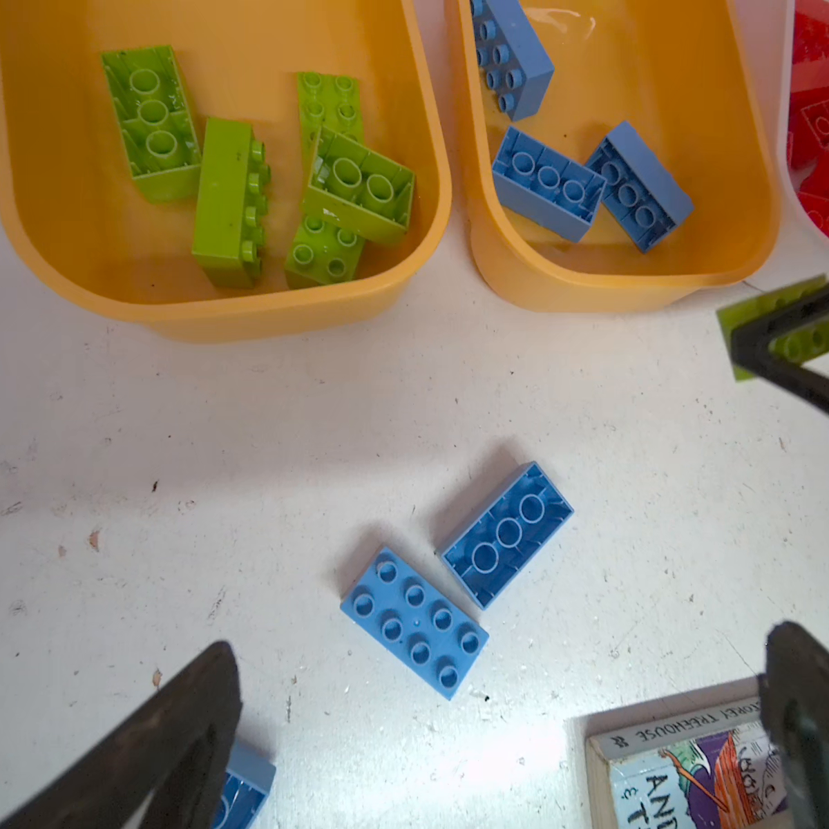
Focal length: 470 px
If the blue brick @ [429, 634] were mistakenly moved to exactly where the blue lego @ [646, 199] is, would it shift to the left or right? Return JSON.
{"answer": "right"}
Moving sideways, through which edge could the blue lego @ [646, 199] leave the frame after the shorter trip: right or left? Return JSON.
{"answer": "right"}
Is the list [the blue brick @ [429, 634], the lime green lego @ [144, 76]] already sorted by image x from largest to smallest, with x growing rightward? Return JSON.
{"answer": "yes"}
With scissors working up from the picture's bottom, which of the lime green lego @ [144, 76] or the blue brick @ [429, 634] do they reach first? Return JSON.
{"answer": "the blue brick"}
